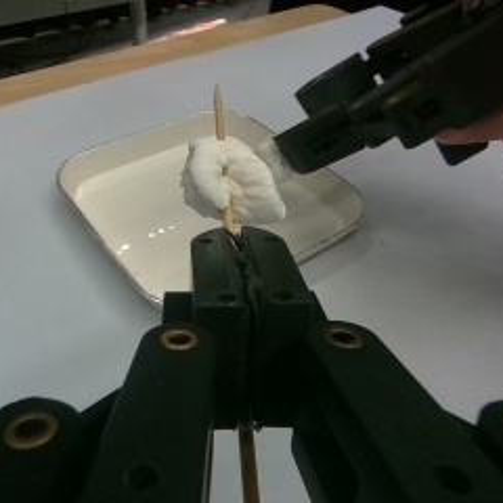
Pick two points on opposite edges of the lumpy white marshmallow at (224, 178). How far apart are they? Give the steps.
Actual size ≈ 2.2 cm
Edges: (183, 170), (275, 188)
Size in pixels = √((275 − 183)² + (188 − 170)²) = 94 px
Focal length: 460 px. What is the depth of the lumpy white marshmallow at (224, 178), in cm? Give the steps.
Depth = focal length × actual size ÷ size in pixels = 460 × 2.2 ÷ 94 = 10.8 cm
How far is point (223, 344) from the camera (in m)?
0.08
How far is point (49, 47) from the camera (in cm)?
199.4
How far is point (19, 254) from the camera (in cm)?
26.3
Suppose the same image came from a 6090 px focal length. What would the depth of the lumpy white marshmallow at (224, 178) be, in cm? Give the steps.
Depth = focal length × actual size ÷ size in pixels = 6090 × 2.2 ÷ 94 = 142.5 cm
